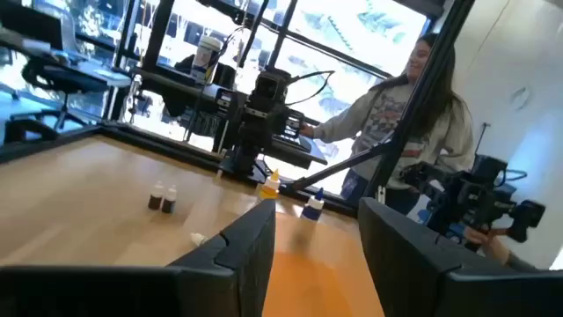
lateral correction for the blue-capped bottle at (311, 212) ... right
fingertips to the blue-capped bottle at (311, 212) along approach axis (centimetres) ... 37.1
